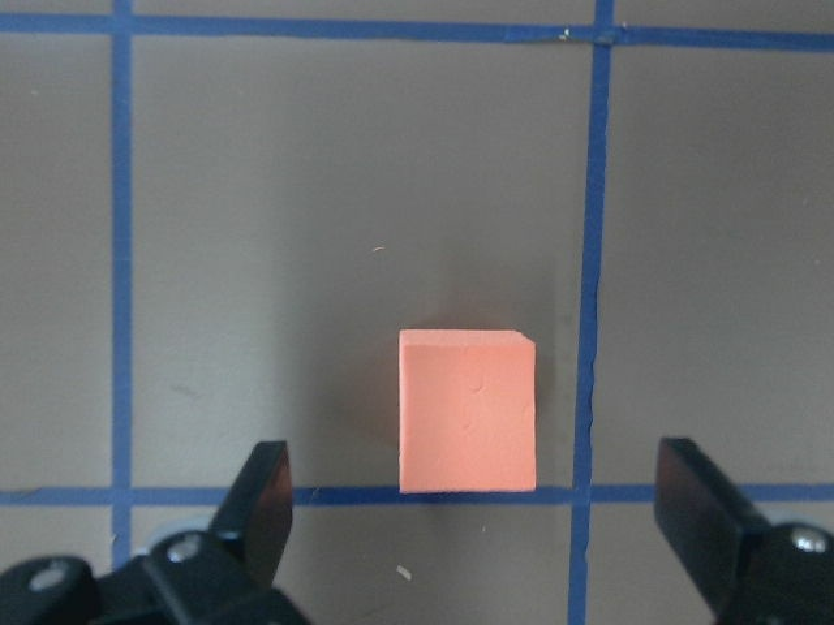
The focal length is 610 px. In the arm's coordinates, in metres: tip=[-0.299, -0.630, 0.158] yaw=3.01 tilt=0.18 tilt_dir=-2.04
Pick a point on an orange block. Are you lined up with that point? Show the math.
Orange block: pixel (467, 380)
Where the gripper would land: (446, 391)
Gap right in the picture ~ 0.009 m
Gap up in the picture ~ 0.004 m
Picture right, in the arm's axes = (cos(yaw), sin(yaw)) = (cos(3.01), sin(3.01)) = (-0.991, 0.131)
Picture up, in the arm's axes = (-sin(yaw), cos(yaw)) = (-0.131, -0.991)
Move = gap right * picture right + gap up * picture up = 0.009 * (-0.991, 0.131) + 0.004 * (-0.131, -0.991) = (-0.009, -0.003) m
New position = tip + move = (-0.299, -0.630) + (-0.009, -0.003) = (-0.308, -0.633) m
Length of the move = sqrt((-0.009)**2 + (-0.003)**2) = 0.009 m
Lined up (within 0.02 m)? 0.009 < 0.02, so yes
